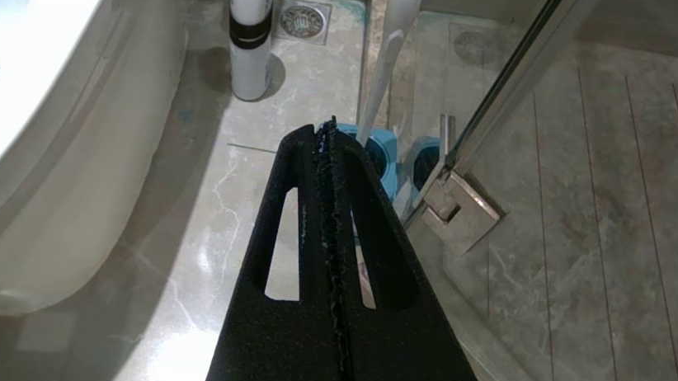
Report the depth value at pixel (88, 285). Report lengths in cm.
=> 66.1
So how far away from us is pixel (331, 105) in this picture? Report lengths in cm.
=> 83.6
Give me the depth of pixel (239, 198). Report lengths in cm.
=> 74.2
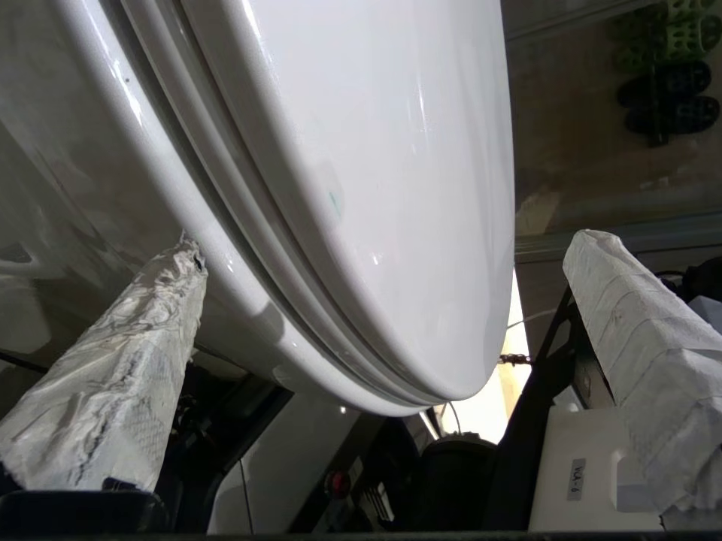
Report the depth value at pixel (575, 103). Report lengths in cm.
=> 132.6
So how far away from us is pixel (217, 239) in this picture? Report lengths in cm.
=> 14.4
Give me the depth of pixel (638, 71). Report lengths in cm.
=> 123.7
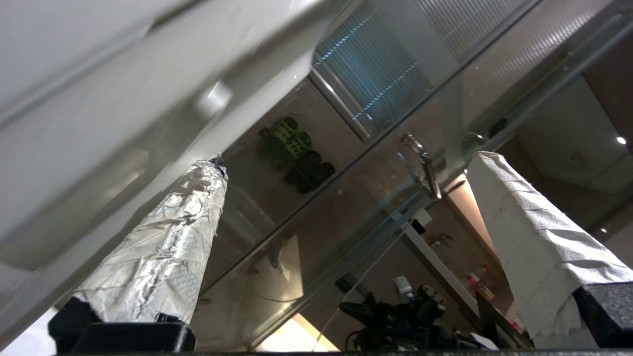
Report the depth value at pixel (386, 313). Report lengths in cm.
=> 63.3
